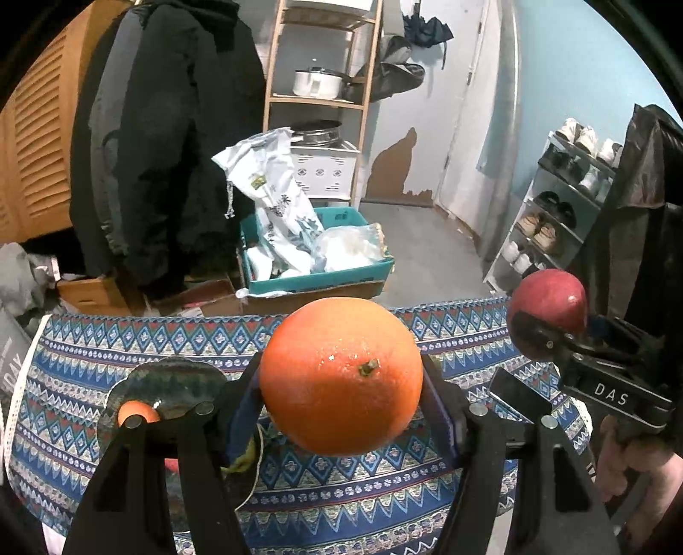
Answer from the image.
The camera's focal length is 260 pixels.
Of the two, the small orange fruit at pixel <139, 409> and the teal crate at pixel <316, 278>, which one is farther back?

the teal crate

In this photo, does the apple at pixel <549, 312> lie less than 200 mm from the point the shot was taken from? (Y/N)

Y

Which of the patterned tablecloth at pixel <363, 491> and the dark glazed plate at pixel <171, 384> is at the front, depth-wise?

the patterned tablecloth

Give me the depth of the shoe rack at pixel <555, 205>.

about 836 mm

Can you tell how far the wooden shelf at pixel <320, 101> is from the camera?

about 602 mm

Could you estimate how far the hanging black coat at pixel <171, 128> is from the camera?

about 369 mm

